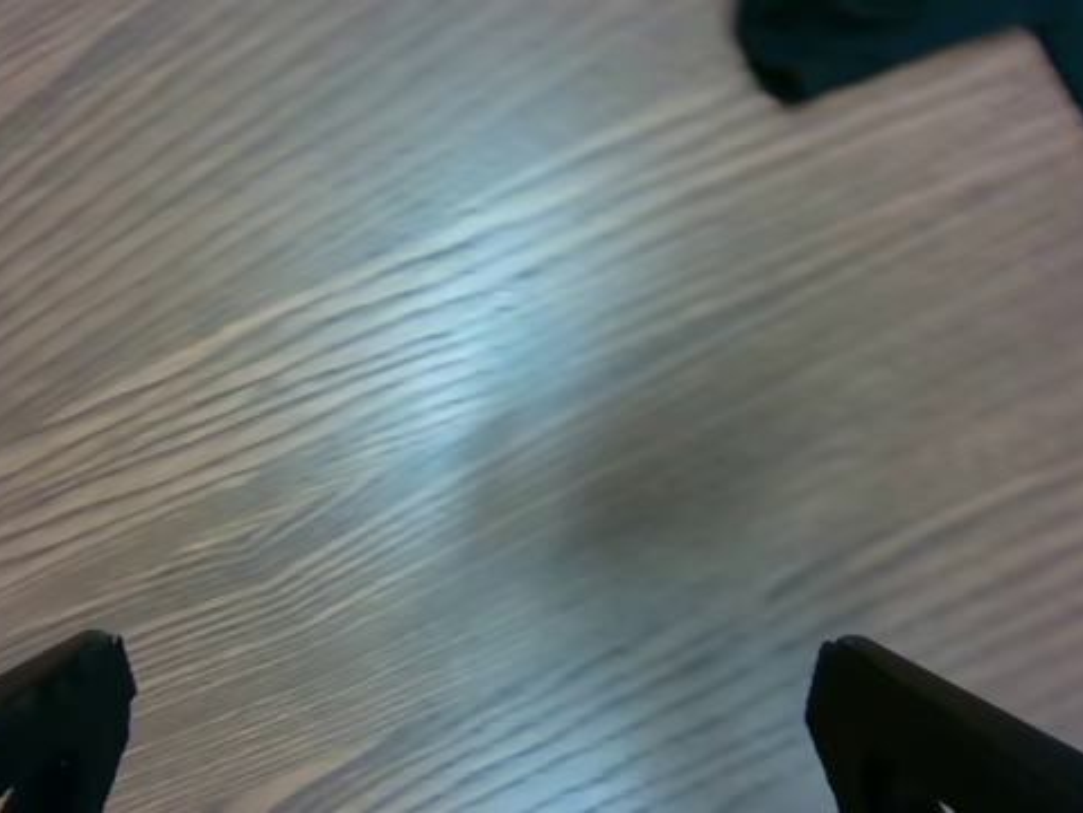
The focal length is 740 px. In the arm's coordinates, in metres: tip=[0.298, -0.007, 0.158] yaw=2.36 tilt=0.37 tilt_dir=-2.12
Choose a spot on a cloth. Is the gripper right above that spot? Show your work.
Cloth: pixel (820, 44)
Spot straight below the gripper: (513, 469)
Error right in the image: about 0.100 m
Error up in the image: about 0.142 m
Image right, in the arm's axes = (cos(yaw), sin(yaw)) = (cos(2.36), sin(2.36)) = (-0.710, 0.704)
Image up, in the arm's axes = (-sin(yaw), cos(yaw)) = (-0.704, -0.710)
Move = error right * image right + error up * image up = 0.100 * (-0.710, 0.704) + 0.142 * (-0.704, -0.710) = (-0.171, -0.030) m
Goal = tip + move = (0.298, -0.007) + (-0.171, -0.030) = (0.127, -0.037) m
Length of the move = sqrt((-0.171)^2 + (-0.030)^2) = 0.174 m
Lined up (within 0.02 m)? 0.174 >= 0.02, so no
